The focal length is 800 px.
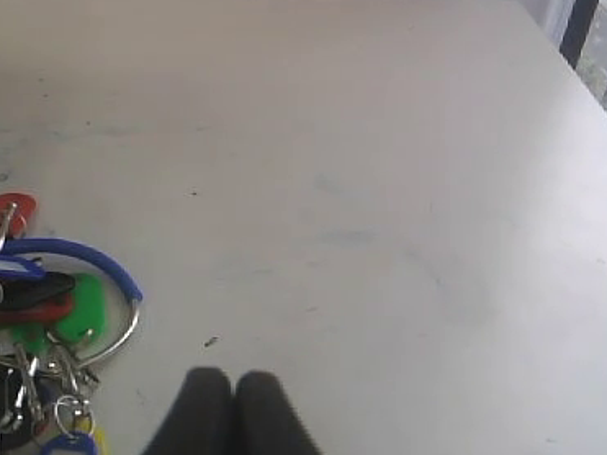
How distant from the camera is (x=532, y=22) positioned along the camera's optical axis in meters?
0.691

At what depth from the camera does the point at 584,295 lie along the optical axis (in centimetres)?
40.7

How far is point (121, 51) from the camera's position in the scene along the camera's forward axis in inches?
22.90

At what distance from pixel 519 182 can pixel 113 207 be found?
236mm

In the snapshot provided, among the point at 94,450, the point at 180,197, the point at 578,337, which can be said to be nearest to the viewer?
the point at 94,450

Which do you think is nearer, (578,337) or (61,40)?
(578,337)

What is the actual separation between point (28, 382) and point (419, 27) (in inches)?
18.36

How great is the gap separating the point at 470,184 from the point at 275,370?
19.4cm

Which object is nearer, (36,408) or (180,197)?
(36,408)

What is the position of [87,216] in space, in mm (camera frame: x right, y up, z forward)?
(-114, 6, 418)

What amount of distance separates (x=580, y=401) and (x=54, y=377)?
0.216 metres

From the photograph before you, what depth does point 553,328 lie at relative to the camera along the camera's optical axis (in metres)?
0.386

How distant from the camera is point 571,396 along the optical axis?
352 millimetres

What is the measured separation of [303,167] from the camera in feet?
1.567

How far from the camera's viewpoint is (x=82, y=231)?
40.8 cm

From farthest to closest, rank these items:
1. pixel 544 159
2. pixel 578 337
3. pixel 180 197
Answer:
pixel 544 159, pixel 180 197, pixel 578 337

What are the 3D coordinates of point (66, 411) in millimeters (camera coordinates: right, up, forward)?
(-92, -72, 308)

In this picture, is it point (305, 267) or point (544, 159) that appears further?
point (544, 159)

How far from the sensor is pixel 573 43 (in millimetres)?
852

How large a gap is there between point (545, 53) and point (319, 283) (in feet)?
1.137

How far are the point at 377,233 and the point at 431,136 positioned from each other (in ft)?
0.379

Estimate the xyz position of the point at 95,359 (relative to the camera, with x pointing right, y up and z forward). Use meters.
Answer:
(-0.088, -0.056, 0.335)

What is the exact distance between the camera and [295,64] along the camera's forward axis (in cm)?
58.9
